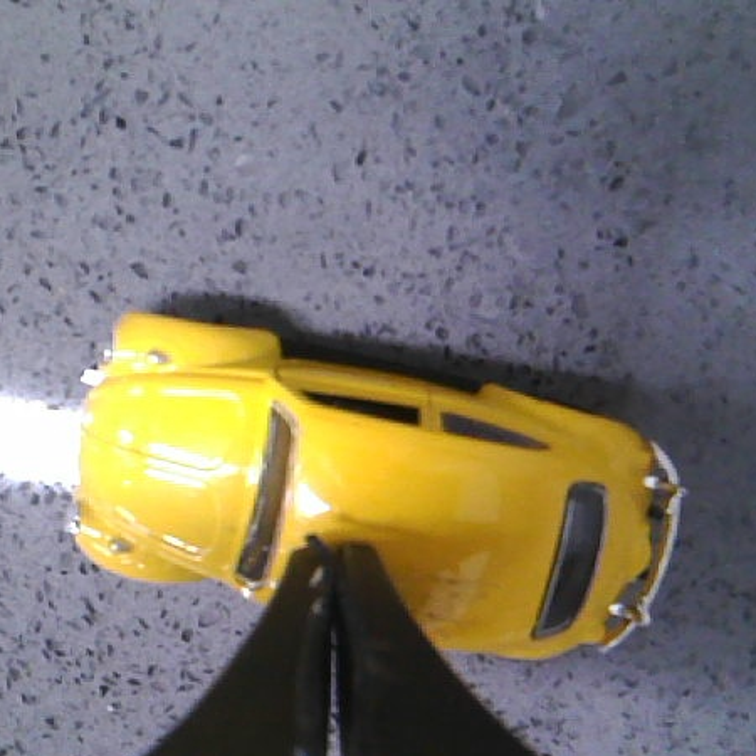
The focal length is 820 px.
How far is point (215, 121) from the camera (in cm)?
16.0
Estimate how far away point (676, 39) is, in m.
0.158
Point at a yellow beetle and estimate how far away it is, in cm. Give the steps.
Position in the image: (516, 513)
Edge pixels: (83, 427), (668, 559)
Apparent span = sqrt((668 - 83)^2 + (559 - 427)^2) = 600 px
Actual span: about 10.3 cm
Depth = focal length * actual span / apparent span = 820 * 10.3 / 600 = 14.1 cm
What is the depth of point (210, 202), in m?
0.161
